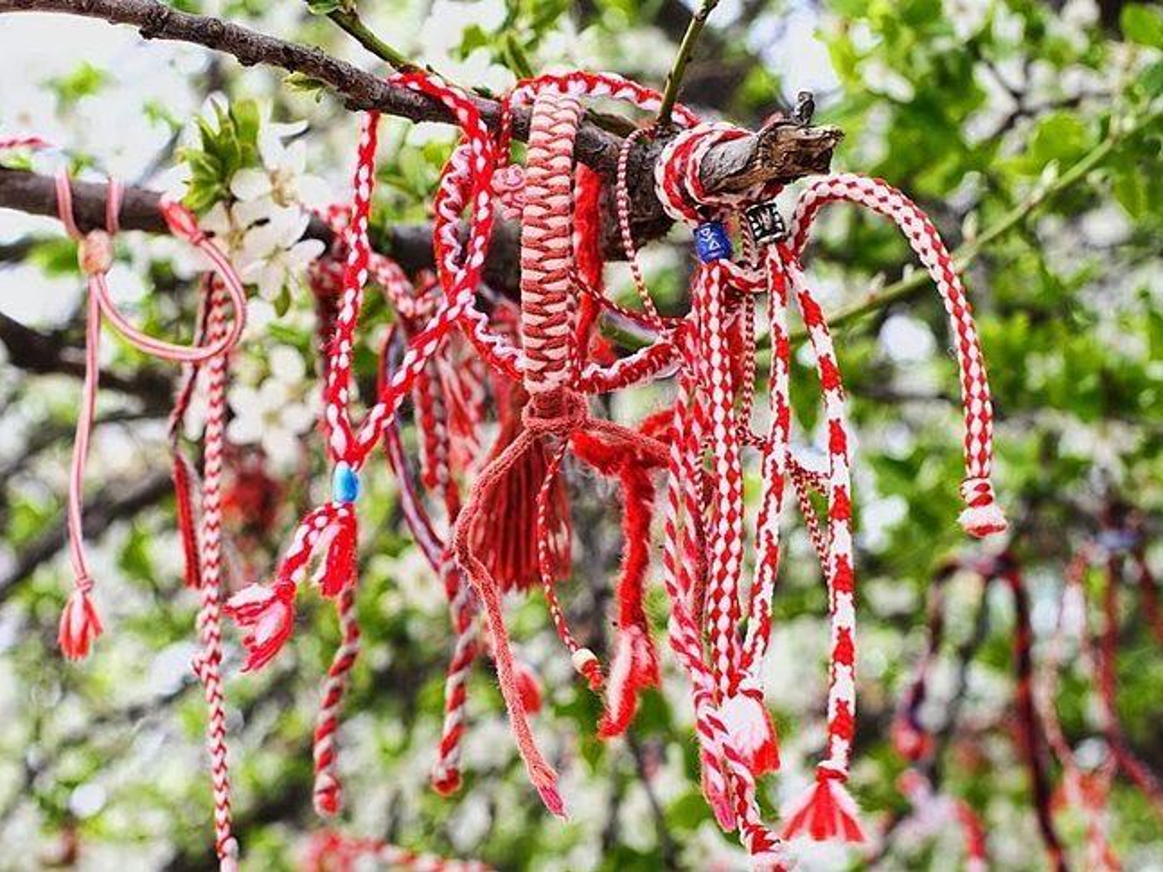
How wide is the red tassel located at (520, 509), so I know how far to open the claw?
Approx. 0.026 metres

Looking at the knot in string located at (689, 175), how wide is it?
Approx. 0.026 metres

Measure longest side of the red tassel located at (520, 509).
Approx. 0.058 metres

How far into the scene is the knot in string located at (689, 175), counting from the camera?
Approx. 0.573 metres

I need the actual distance from the red and white braided rope located at (216, 581) to the knot in string located at (689, 175), not the on-screen one.
Approx. 0.199 metres

